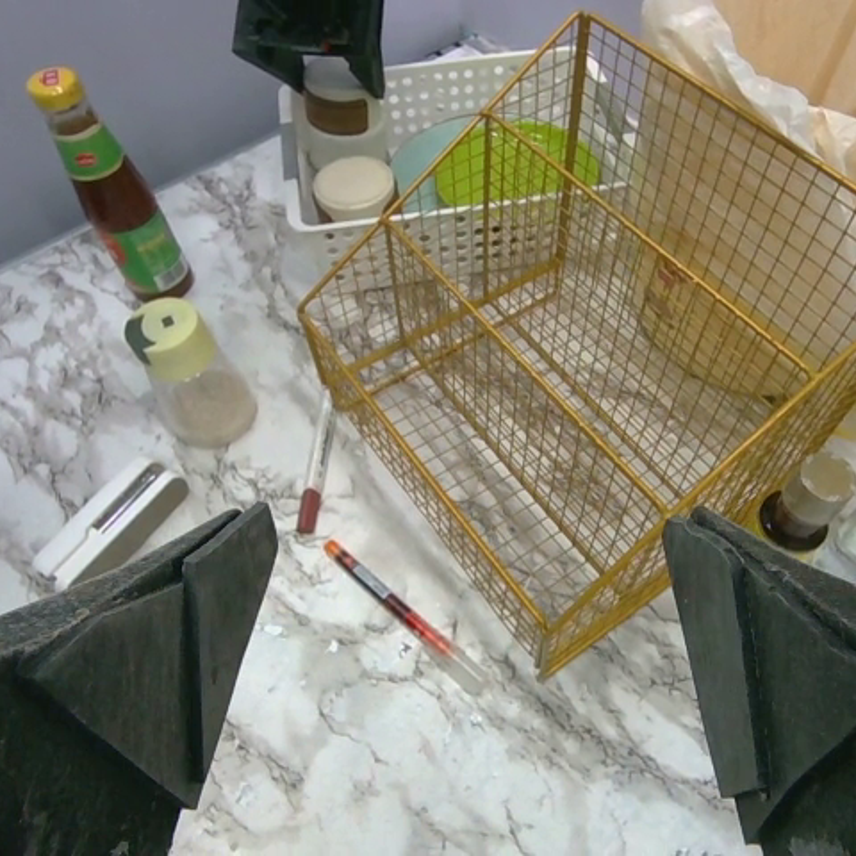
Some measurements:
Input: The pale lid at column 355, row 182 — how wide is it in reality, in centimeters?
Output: About 6.3 centimeters, judging by the image.
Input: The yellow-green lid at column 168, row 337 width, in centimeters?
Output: My estimate is 4.4 centimeters.
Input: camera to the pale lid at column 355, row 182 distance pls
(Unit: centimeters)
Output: Close to 55.4 centimeters.
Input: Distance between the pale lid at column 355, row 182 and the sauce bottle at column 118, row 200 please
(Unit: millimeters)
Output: The distance is about 177 millimeters.
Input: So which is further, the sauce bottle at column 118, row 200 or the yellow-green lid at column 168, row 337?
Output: The sauce bottle is more distant.
